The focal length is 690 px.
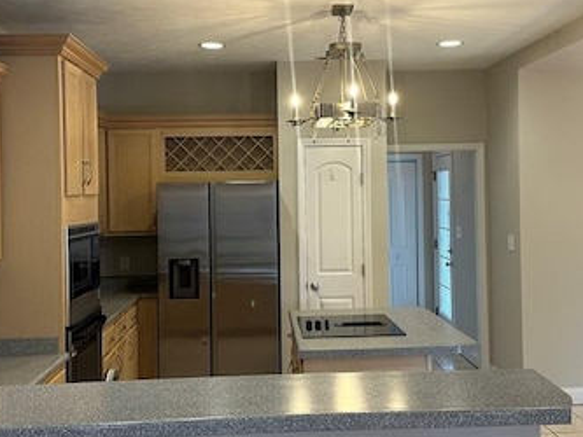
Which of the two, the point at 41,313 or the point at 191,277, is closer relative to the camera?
the point at 41,313

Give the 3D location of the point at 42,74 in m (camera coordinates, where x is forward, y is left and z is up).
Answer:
(3.29, 1.18, 0.69)

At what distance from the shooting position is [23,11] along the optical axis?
3.56 metres

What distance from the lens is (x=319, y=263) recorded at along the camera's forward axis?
17.0 feet

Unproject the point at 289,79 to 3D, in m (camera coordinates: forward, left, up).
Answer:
(5.15, 0.01, 1.04)

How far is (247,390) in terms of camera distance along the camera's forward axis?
5.51ft

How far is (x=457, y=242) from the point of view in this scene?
689 cm

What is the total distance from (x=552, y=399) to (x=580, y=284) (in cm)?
372

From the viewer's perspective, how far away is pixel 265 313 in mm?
4974

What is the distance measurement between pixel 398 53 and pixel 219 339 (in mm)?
2385

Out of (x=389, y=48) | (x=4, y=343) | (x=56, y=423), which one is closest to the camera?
(x=56, y=423)

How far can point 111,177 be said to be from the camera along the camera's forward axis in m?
5.28

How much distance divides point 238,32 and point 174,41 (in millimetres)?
482

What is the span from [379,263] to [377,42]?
5.41 ft

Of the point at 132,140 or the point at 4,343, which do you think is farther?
the point at 132,140

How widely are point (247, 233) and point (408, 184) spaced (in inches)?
152

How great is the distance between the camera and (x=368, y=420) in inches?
59.6

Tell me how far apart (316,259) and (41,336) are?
2357 mm

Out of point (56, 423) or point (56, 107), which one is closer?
point (56, 423)

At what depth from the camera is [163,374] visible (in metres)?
4.98

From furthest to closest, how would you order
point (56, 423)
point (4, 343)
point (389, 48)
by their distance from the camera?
1. point (389, 48)
2. point (4, 343)
3. point (56, 423)

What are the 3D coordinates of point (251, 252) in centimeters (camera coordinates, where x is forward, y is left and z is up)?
(493, 29, -24)

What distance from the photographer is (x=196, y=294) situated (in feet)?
16.1
